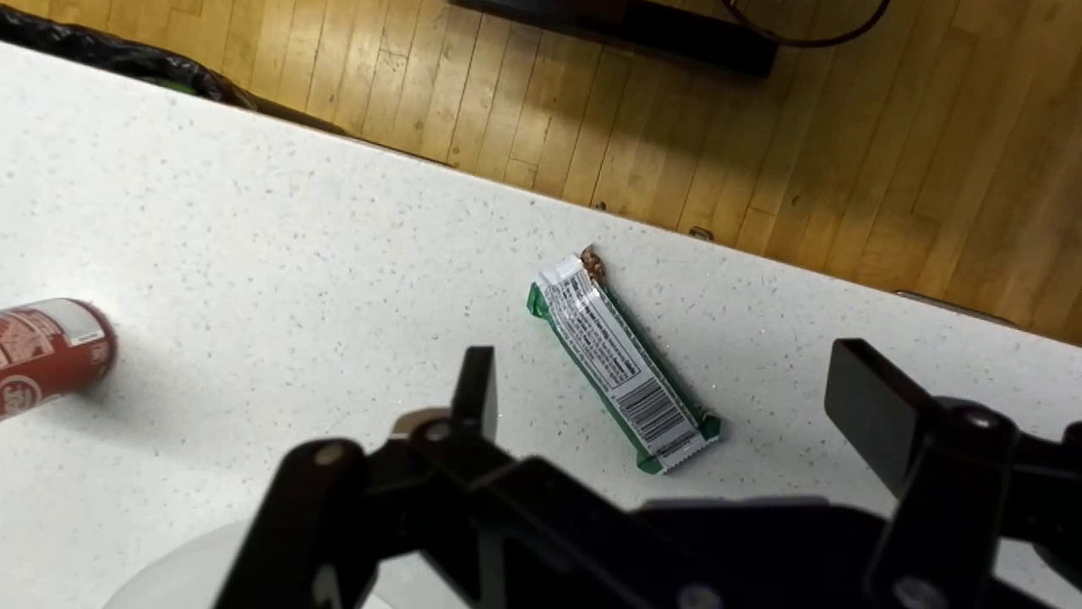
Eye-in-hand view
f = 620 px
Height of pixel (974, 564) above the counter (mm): 280
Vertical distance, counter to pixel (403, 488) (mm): 252
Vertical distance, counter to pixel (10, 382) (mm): 72
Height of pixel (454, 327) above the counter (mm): 0
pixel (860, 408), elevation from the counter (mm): 208
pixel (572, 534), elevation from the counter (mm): 277
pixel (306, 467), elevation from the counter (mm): 255
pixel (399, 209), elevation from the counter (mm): 0
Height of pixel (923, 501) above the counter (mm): 268
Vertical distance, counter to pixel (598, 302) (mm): 24
